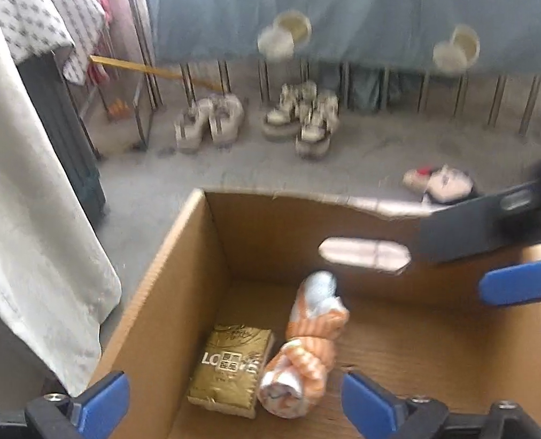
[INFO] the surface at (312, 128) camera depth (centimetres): 118.8
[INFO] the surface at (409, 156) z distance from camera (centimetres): 120.5
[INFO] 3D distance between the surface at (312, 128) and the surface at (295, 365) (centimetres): 99.6
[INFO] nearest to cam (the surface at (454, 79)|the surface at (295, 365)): surface at (295, 365)
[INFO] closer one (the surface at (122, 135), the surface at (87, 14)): surface at (87, 14)
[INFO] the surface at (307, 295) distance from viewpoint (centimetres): 33.0
